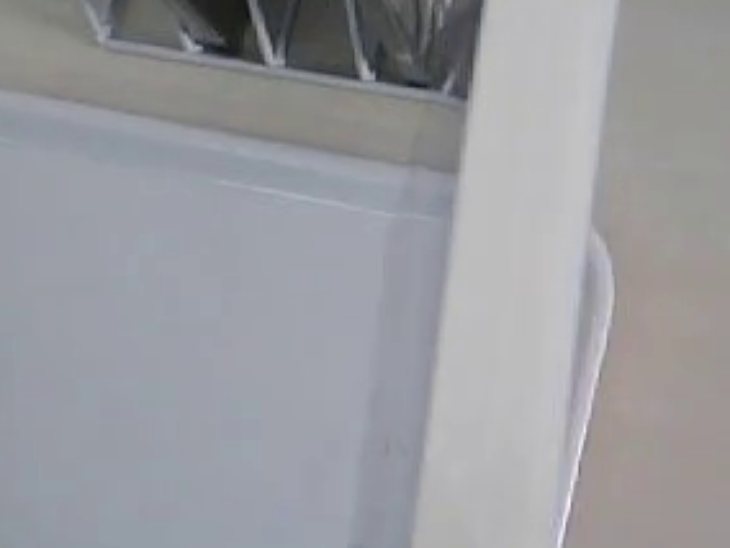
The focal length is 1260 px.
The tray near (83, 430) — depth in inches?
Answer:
16.7 in
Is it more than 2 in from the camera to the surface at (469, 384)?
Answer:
yes
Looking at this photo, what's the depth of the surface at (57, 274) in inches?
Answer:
17.2 in
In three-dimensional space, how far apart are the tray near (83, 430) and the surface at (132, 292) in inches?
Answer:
1.9 in
